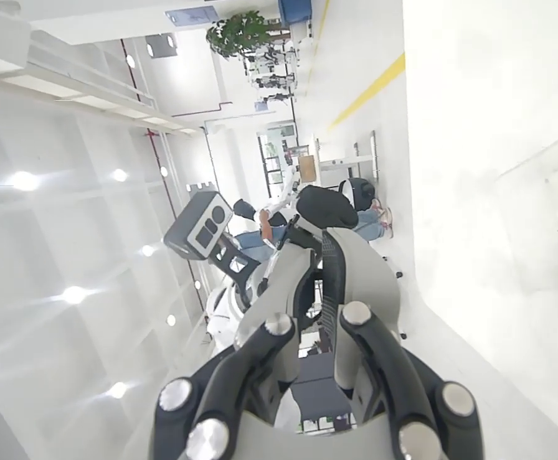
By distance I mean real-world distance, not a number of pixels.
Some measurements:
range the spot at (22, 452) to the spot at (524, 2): 17.4 feet
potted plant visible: Yes
